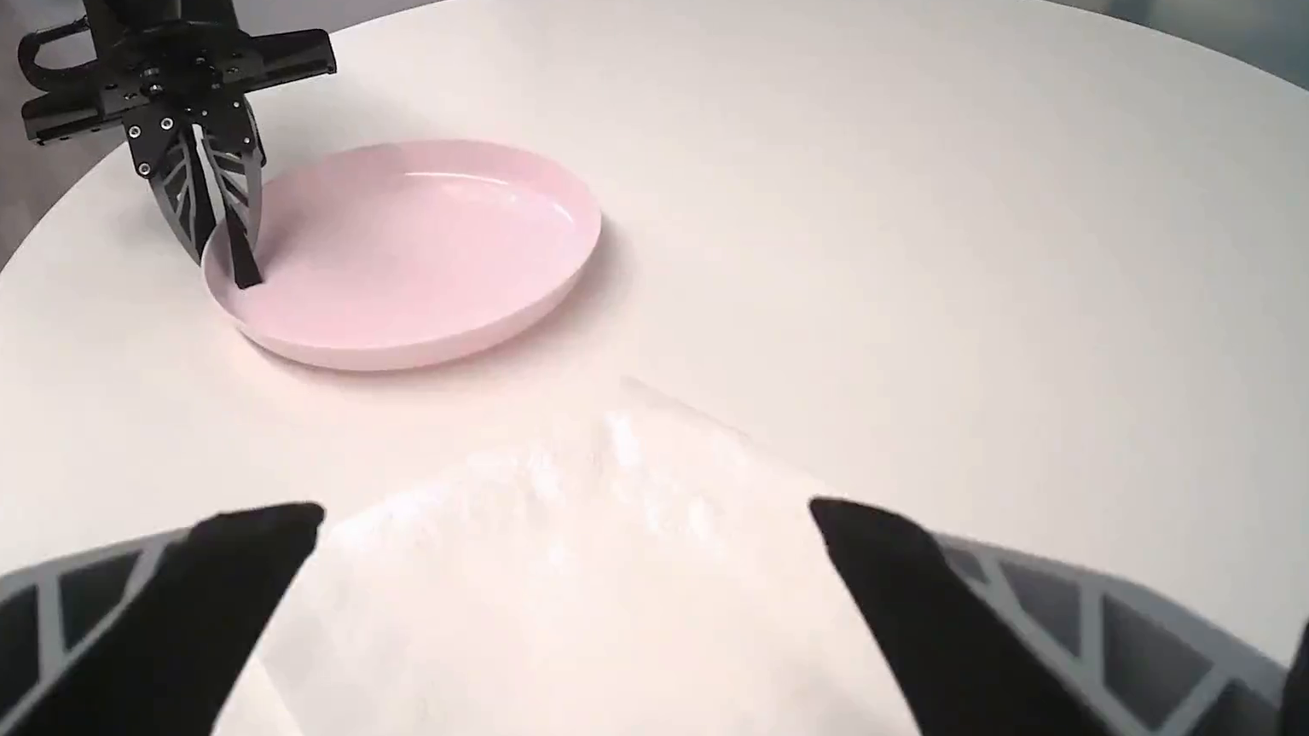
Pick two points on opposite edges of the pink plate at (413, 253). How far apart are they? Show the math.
True size: about 18.8 cm
Edges: (207, 279), (599, 230)
Size in pixels = sqrt((599 - 207)^2 + (279 - 230)^2) = 395 px
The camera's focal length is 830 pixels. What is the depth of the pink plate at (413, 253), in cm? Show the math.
Depth = focal length * true size / size in pixels = 830 * 18.8 / 395 = 39.5 cm
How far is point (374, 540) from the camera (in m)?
0.266
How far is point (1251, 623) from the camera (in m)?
0.222
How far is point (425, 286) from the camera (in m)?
0.385
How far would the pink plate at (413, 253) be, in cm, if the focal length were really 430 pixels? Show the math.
Depth = focal length * true size / size in pixels = 430 * 18.8 / 395 = 20.5 cm
